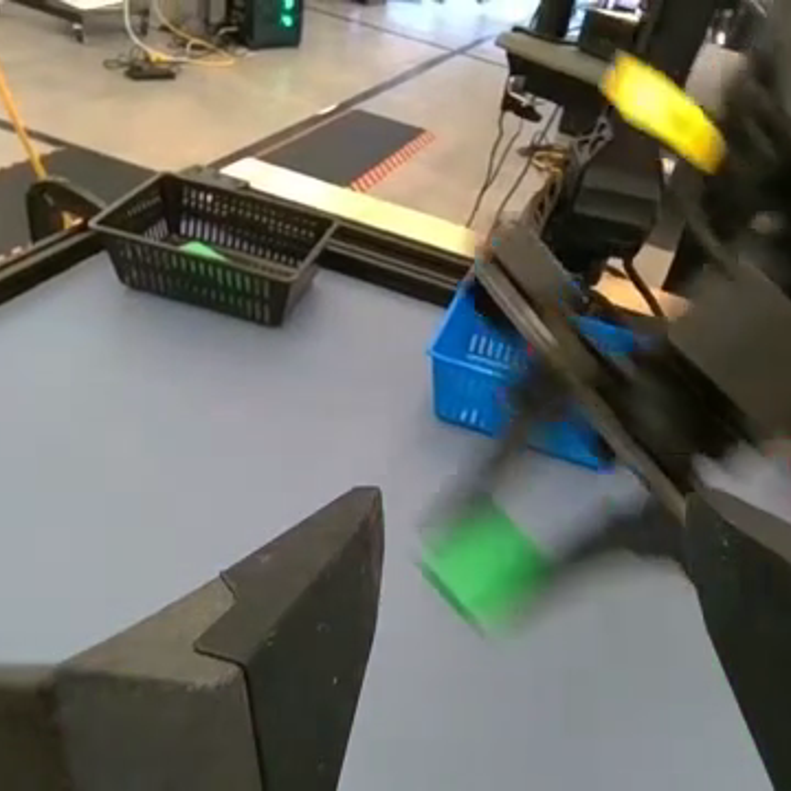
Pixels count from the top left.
(1) Determine how far the end effector tips are from the green block at x=484, y=563.
A: 1.216 m
B: 0.300 m
C: 0.603 m
D: 0.149 m
Solution: D: 0.149 m
